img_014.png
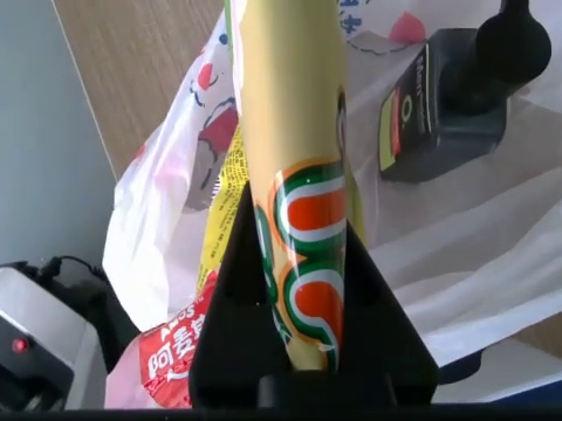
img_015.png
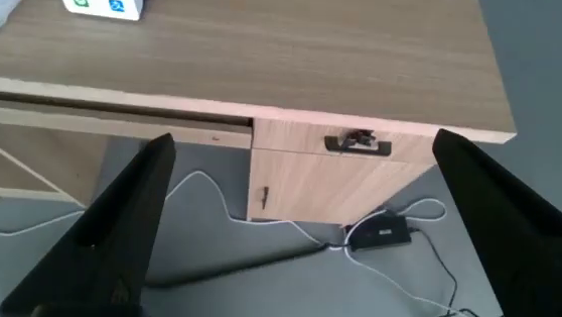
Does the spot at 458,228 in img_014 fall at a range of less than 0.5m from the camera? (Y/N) Y
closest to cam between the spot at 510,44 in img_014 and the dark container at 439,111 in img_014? Out of the spot at 510,44 in img_014 and the dark container at 439,111 in img_014, closest to the camera is the spot at 510,44 in img_014.
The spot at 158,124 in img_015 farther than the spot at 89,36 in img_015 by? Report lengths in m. The range offset of the spot at 158,124 in img_015 beyond the spot at 89,36 in img_015 is 0.061m.
